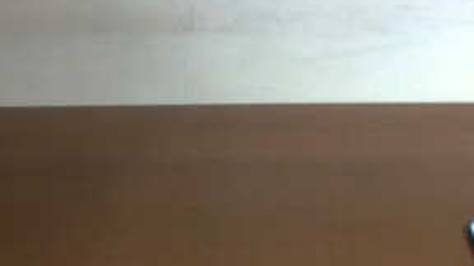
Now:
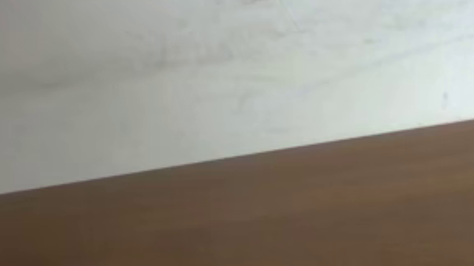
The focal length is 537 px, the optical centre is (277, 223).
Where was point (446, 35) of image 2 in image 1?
[402, 40]
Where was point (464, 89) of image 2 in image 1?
[409, 80]
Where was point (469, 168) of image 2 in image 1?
[400, 142]
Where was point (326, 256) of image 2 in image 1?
[295, 193]
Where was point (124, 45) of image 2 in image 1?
[160, 8]
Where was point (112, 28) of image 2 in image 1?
out of view
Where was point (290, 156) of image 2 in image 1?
[275, 111]
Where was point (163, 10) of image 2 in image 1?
out of view
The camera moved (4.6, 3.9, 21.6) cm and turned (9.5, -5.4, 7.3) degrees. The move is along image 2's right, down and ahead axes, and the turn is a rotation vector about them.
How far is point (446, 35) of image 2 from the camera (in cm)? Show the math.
Match in image 1: (402, 40)
Lens distortion: small
With the camera's turn undone = (402, 40) rotated by (-9.5, 5.4, -7.3) degrees = (431, 115)
Shift in y = 115 - 35 = 80 px
Pixels from centre = 115 - 223 = -108 px
Depth = (focal length * move down - pixels from centre * move ahead) / shift = (537 * 3.9 - (-108) * 21.6) / 80 = (2094.3 - (-2332.8)) / 80 = 4427.1 / 80 = 55.3 cm
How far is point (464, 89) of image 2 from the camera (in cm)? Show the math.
Match in image 1: (409, 80)
Lens distortion: small
With the camera's turn undone = (409, 80) rotated by (-9.5, 5.4, -7.3) degrees = (445, 151)
Shift in y = 151 - 89 = 62 px
Pixels from centre = 151 - 223 = -72 px
Depth = (focal length * move down - pixels from centre * move ahead) / shift = (537 * 3.9 - (-72) * 21.6) / 62 = (2094.3 - (-1555.2)) / 62 = 3649.5 / 62 = 58.9 cm
